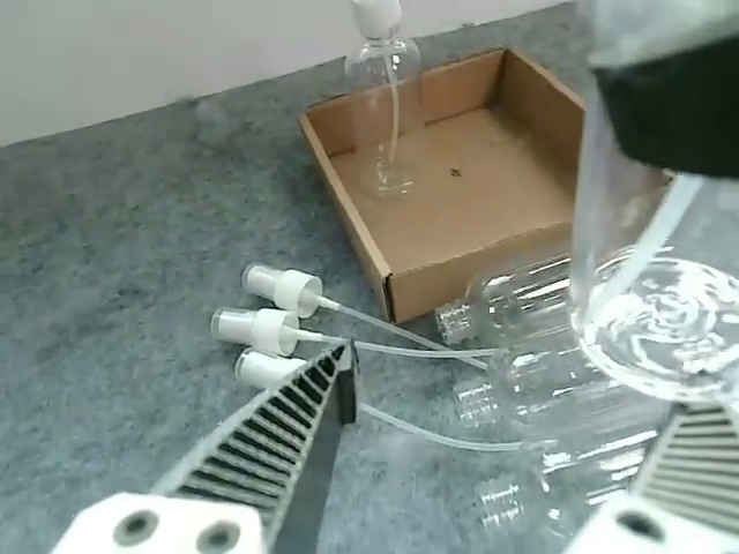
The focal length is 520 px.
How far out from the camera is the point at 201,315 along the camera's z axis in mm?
290

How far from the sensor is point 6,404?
10.52 inches

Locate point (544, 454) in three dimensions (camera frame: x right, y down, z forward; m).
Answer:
(0.075, 0.075, 0.223)

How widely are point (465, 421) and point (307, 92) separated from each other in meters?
0.298

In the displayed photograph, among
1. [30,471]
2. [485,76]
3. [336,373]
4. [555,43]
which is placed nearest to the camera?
[336,373]

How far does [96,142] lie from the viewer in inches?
16.09

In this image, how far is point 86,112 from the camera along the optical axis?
0.418 m

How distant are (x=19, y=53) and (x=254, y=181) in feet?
0.655

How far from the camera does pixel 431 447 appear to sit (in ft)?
0.754

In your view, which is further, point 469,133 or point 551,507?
point 469,133

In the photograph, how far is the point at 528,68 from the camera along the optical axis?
0.344 m

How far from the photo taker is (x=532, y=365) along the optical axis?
0.249 m

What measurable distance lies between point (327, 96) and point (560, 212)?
209mm

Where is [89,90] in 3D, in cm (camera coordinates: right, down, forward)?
(-21.8, -14.6, 40.7)

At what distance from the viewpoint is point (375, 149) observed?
0.331 m

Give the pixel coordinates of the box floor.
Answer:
[485, 173]

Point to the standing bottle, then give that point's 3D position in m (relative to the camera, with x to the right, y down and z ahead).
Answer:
[387,104], at (0.010, -0.097, 0.292)

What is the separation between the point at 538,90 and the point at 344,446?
0.837 feet

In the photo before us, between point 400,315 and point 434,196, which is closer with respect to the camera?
point 400,315
